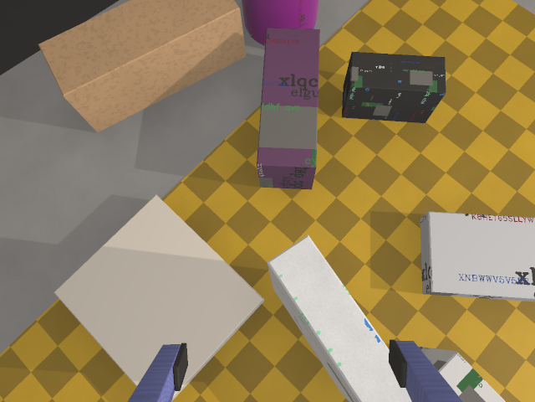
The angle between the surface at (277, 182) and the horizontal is 90 degrees.
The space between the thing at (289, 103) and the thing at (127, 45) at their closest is 0.02 metres.
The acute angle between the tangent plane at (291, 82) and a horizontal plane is 0 degrees.
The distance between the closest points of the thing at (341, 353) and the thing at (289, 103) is 0.07 metres.
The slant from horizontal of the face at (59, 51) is 0 degrees.
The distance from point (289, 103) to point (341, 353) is 0.19 metres.
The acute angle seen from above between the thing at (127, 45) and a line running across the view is 30 degrees.
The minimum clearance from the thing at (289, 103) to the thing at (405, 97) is 0.02 metres.
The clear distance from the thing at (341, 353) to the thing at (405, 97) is 0.14 metres.
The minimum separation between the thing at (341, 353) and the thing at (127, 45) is 0.19 metres.
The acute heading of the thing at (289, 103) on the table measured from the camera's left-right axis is 87 degrees.
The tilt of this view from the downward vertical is 17 degrees.
